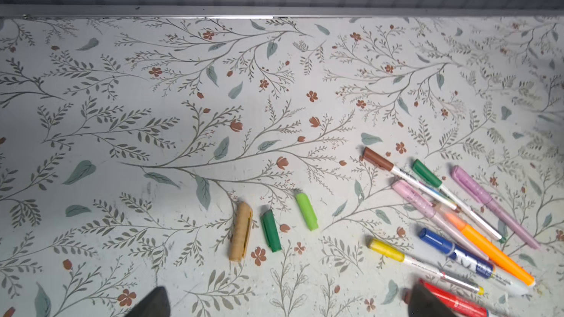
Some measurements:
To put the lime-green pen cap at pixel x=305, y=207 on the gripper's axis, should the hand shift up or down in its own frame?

Down.

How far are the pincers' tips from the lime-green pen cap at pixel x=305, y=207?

Approx. 7.9 in.

